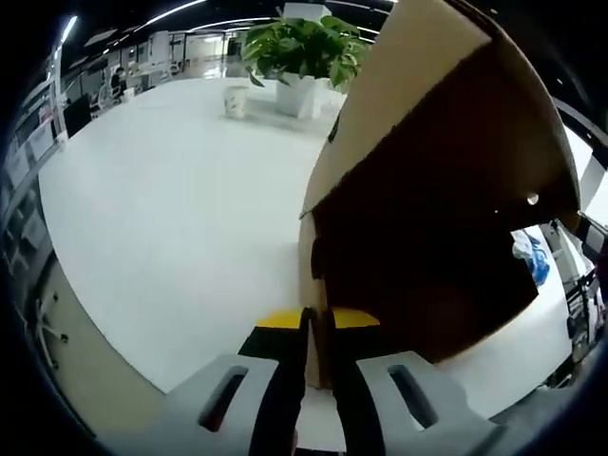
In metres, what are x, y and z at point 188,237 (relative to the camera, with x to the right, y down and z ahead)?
(-0.146, 0.021, 0.205)

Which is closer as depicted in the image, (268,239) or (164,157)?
(268,239)

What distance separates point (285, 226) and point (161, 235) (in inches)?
6.36

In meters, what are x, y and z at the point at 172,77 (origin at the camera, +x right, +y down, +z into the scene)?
(-3.833, -3.911, 3.415)

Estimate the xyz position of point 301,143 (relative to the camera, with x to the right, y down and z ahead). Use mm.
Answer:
(-22, -158, 397)

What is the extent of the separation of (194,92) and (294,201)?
847 millimetres

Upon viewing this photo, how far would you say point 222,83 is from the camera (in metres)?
0.805

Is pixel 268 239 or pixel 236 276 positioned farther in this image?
pixel 268 239

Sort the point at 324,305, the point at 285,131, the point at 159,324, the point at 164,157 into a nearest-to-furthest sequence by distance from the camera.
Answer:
the point at 324,305 < the point at 159,324 < the point at 164,157 < the point at 285,131

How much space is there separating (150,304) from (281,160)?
30.0 centimetres

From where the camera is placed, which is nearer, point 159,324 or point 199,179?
point 159,324

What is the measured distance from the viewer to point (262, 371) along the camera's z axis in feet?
0.175

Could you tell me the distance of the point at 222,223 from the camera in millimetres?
228

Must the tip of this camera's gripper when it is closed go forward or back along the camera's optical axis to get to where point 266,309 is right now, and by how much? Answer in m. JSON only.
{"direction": "forward", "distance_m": 0.047}

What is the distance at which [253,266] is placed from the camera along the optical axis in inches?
7.84

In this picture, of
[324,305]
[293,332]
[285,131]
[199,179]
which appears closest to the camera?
[293,332]

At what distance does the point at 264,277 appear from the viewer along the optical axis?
19.3 centimetres

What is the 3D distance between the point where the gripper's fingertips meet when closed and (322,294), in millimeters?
17

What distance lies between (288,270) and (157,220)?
0.188 meters

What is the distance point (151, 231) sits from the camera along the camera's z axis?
19.6 cm

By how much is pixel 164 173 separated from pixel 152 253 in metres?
0.166

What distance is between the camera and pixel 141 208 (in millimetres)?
214

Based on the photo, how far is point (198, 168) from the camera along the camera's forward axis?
11.53 inches

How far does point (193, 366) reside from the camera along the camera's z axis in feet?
0.383

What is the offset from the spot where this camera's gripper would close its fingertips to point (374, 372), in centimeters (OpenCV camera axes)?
(2.4, 0.1, -7.3)

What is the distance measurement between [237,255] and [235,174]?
0.148 metres

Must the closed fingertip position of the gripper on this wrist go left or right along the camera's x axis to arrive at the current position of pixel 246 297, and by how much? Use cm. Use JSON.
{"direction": "left", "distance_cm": 6.0}
